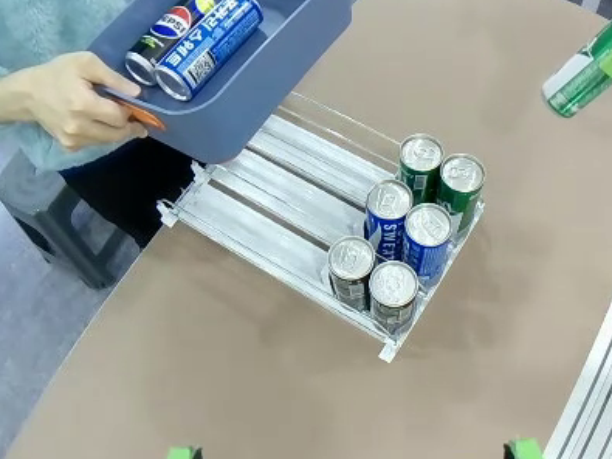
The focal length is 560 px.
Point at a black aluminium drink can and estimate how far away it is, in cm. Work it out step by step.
Location: (350, 256)
Edge pixels: (328, 268), (370, 275)
Size in the image = √((370 - 328)² + (275 - 268)²) = 43 px
Physical size ≈ 4.5 cm
Depth = focal length × physical size / size in the image = 560 × 4.5 / 43 = 58.6 cm
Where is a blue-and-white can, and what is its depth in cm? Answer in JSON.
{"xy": [189, 65], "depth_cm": 52.9}
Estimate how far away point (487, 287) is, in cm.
71.7
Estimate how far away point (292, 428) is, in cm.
65.8
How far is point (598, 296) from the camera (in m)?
0.706
